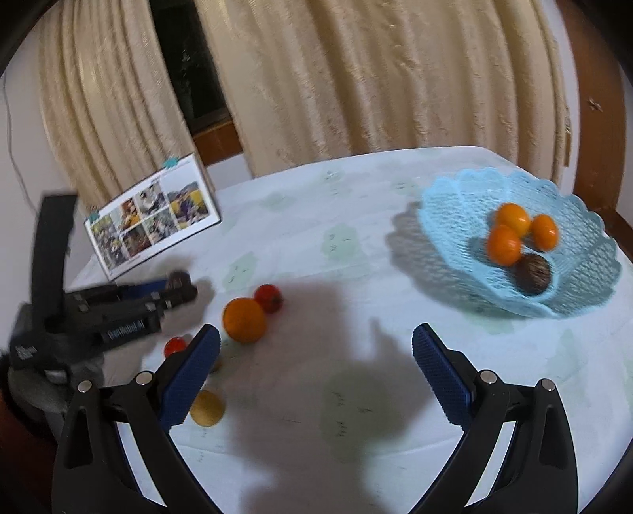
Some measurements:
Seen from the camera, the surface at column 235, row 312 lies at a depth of 0.183 m.
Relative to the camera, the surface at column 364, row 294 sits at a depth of 0.210 m.
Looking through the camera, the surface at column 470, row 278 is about 0.127 m away.
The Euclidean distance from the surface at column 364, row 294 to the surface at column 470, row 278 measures 0.099 m.
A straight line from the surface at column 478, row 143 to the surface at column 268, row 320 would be 0.811 m long.
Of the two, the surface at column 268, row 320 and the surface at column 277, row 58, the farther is the surface at column 277, row 58.
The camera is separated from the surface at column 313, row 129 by 0.561 m.
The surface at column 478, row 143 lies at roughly 0.589 m from the camera.
